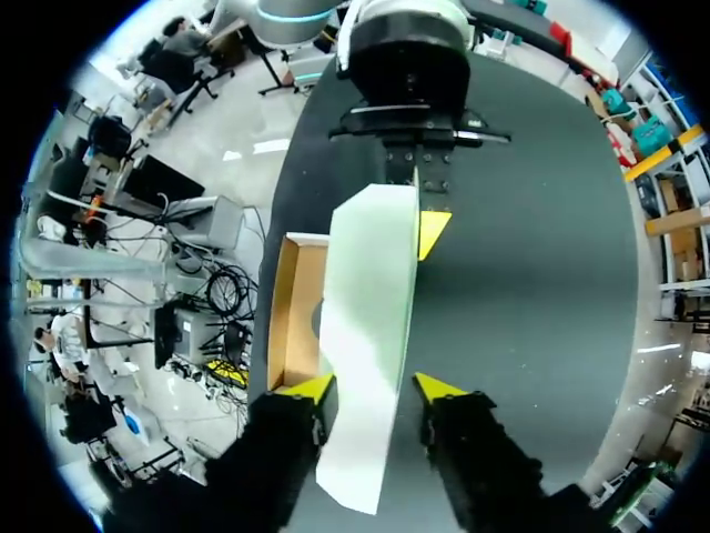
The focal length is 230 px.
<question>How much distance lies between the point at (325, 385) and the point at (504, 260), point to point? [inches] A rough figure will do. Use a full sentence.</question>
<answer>As the crow flies, the point at (325, 385) to the point at (504, 260) is 11 in.</answer>
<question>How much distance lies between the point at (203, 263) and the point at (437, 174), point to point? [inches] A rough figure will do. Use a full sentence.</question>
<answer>As the crow flies, the point at (203, 263) to the point at (437, 174) is 47 in.</answer>
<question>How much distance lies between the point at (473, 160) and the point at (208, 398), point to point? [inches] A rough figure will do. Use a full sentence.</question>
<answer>As the crow flies, the point at (473, 160) to the point at (208, 398) is 64 in.</answer>
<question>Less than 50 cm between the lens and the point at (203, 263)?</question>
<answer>no</answer>
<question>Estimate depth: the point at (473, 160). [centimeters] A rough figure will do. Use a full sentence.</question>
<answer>The point at (473, 160) sits 28 cm from the camera.</answer>
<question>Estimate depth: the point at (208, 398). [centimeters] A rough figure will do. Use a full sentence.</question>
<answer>From where the picture was taken, the point at (208, 398) is about 104 cm away.</answer>
